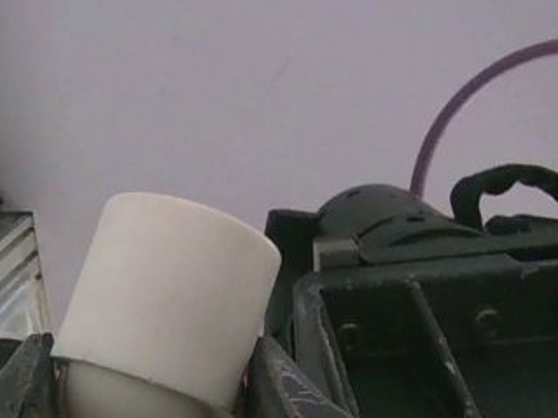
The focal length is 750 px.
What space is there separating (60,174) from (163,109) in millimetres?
144

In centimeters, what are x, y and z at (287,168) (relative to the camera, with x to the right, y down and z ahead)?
(0.6, -4.1, 80.0)

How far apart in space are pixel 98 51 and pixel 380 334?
67.7 centimetres

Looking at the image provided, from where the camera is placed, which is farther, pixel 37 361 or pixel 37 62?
pixel 37 62

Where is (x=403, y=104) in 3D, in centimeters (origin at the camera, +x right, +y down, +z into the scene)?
(11.8, -10.2, 76.8)

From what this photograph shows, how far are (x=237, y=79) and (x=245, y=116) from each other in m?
0.04

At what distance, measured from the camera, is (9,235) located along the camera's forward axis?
789mm

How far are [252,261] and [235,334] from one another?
0.01 metres

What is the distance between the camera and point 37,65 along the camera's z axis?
0.79 meters

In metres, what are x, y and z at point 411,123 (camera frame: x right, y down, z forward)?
(0.127, -0.083, 0.774)

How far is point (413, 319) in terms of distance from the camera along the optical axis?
161 millimetres

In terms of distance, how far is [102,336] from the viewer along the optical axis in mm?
121

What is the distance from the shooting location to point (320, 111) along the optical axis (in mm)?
778

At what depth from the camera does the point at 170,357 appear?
12.0 centimetres

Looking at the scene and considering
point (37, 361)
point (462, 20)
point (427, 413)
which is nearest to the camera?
point (37, 361)

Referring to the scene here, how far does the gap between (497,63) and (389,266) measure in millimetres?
614

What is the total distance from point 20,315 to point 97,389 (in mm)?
737

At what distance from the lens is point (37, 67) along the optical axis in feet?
2.59

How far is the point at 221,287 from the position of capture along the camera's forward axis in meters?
0.13

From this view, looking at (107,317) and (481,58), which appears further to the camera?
(481,58)

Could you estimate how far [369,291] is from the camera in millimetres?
162

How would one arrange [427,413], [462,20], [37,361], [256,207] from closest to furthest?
[37,361] → [427,413] → [462,20] → [256,207]

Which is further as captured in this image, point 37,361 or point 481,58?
point 481,58
